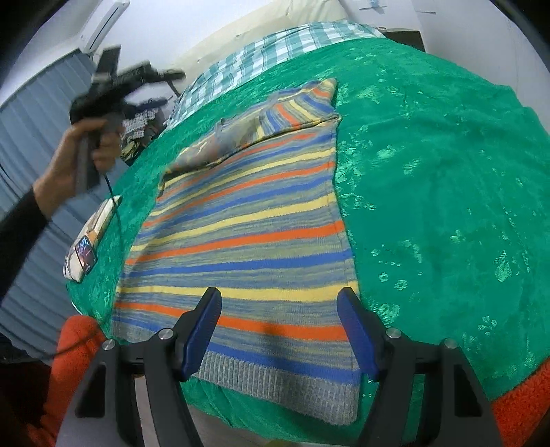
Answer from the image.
Query: Which lies at a shorter distance from the camera: the striped knit sweater seen at (248,241) or point (415,274)?
Result: Point (415,274).
Query: Is point (432,159) at less than 0.068 m from the camera?
Result: No.
Query: From this vantage point, how far off is the green blanket seen at (447,193)?
Result: 0.130 m.
Query: How far does point (428,209) lie from the point of view of this shot?
Result: 0.134 m.
Query: Find the depth of point (336,371).
Result: 0.110 m.
